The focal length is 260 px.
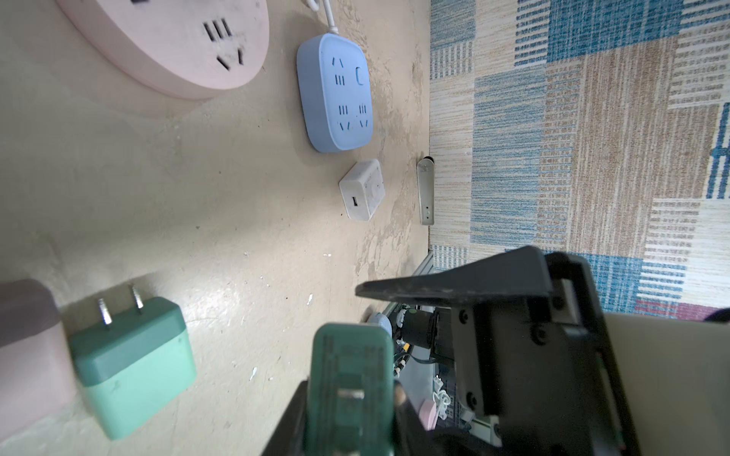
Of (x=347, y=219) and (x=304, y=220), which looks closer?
(x=304, y=220)

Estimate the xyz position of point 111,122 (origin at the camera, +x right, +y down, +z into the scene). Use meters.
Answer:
(-0.118, -0.046, 0.126)

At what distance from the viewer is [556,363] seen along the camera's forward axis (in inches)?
4.01

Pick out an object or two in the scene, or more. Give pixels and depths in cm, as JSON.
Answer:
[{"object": "green plug", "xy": [350, 379], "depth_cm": 7.8}, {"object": "blue power strip", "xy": [335, 94], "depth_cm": 23.8}, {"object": "white USB charger", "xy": [361, 189], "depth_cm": 29.5}]

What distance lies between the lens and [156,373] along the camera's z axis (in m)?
0.127

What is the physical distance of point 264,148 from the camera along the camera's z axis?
20.9 centimetres

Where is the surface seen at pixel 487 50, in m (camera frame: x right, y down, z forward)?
(0.330, -0.381, 0.611)

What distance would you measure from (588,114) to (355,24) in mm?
544

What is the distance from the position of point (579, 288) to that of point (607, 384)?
0.114ft

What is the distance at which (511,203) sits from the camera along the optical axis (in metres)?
0.641

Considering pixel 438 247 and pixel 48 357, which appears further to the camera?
pixel 438 247

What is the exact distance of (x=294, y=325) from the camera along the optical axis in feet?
0.821

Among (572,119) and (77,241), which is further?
(572,119)

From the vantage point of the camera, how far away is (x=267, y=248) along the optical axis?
0.709ft

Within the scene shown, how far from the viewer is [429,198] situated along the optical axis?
1.982 feet

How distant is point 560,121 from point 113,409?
0.781 meters

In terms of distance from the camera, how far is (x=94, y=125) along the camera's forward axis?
0.121m

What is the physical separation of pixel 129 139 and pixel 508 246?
0.755 meters
